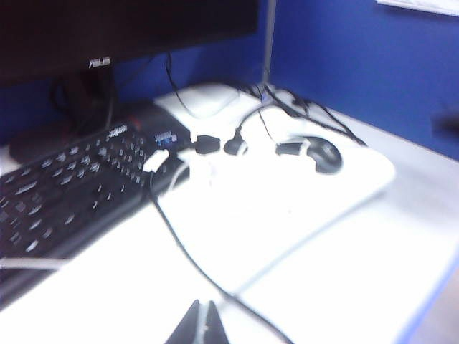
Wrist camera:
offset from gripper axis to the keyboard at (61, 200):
20 cm to the left, 13 cm down
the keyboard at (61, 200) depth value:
38 cm
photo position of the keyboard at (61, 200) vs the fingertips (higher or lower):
higher
